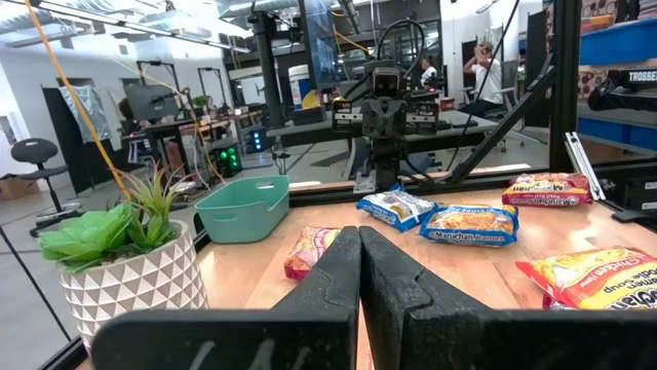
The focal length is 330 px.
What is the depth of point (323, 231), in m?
0.516
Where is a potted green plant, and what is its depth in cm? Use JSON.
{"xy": [121, 251], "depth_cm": 32.9}
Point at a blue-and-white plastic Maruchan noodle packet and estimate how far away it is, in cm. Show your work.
Location: (473, 225)
Edge pixels: (421, 226), (518, 226)
Size in pixels = 518 − 421 = 97 px
Actual size ≈ 13.6 cm
Depth = focal length × actual size / size in pixels = 330 × 13.6 / 97 = 46.3 cm
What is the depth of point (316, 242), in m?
0.488
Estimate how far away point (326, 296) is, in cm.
6.3
